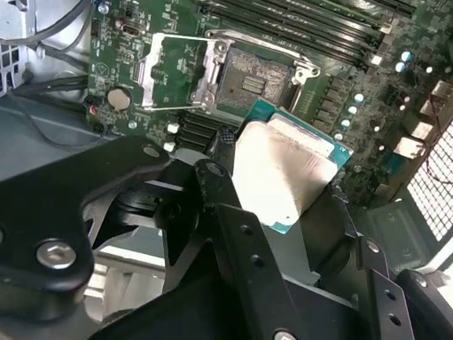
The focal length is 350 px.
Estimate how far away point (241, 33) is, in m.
0.29
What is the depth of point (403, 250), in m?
0.28
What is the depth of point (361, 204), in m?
0.39
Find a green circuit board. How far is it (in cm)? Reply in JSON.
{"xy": [410, 19], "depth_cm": 27.3}
